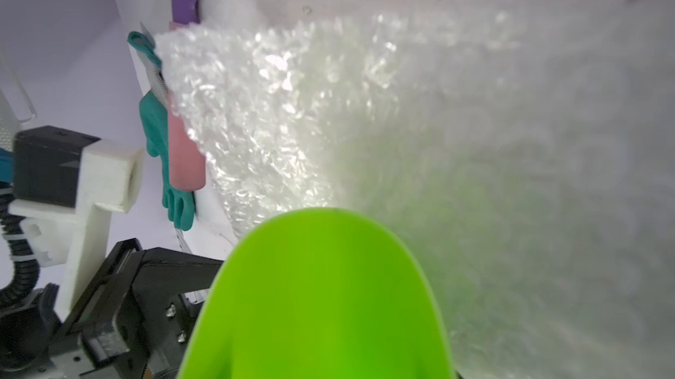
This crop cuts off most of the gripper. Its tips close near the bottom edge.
how far forward along the gripper's pointing direction is the wrap at (296, 103) relative to the finger tips
Answer: roughly 44mm
The wrap at (296, 103) — how much sideways and how much up or down to line up?
Answer: left 10mm, up 77mm
